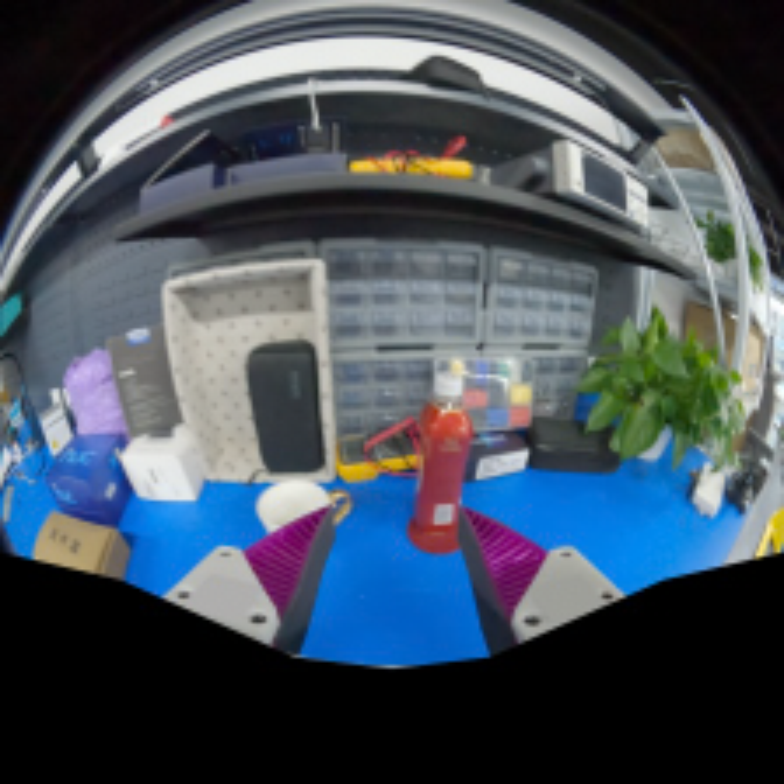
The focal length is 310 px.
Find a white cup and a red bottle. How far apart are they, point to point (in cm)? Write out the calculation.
White cup: pixel (278, 505), depth ~ 33.8 cm
Red bottle: pixel (446, 428), depth ~ 32.4 cm
Gap in the image plane ~ 22.2 cm
Depth gap = 33.8 - 32.4 = 1.4 cm
Distance = sqrt(gap in the image plane**2 + depth gap**2) = sqrt(22.2**2 + 1.4**2) = 22.2 cm
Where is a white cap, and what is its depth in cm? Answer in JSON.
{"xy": [446, 386], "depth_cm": 33.1}
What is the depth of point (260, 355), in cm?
40.2
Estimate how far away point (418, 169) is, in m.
0.351
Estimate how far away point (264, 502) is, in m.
0.330
